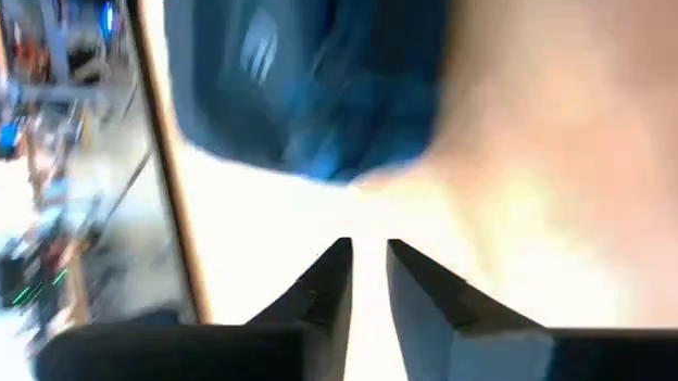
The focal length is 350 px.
the backpack at (303, 83) or point (396, 355) nearer to camera
1) the backpack at (303, 83) 2) point (396, 355)
=> 1
Please tell me the depth of point (409, 343) as seen from the camera.
1) 0.082 m 2) 0.139 m 3) 0.398 m 4) 0.235 m
=> 1
What is the distance between the camera and point (239, 304)?
1) 0.111 m 2) 0.176 m 3) 0.278 m 4) 0.440 m
=> 4
I need the actual distance from the backpack at (303, 83) to point (409, 343), not the on-screen one.
1) 0.134 m 2) 0.076 m
=> 1
Next: point (58, 93) or point (560, 304), which is closer to the camera?
1) point (560, 304) 2) point (58, 93)
=> 1
From this vantage point, how far off is point (582, 204)?
1) 0.169 m 2) 0.118 m
=> 1
Tell me the distance from the viewpoint to point (346, 90).
1) 0.301 m 2) 0.107 m 3) 0.179 m 4) 0.507 m
=> 3
Length of the straight line joining point (582, 204) and point (560, 304)?
1) 0.027 m 2) 0.053 m 3) 0.104 m 4) 0.202 m
=> 2
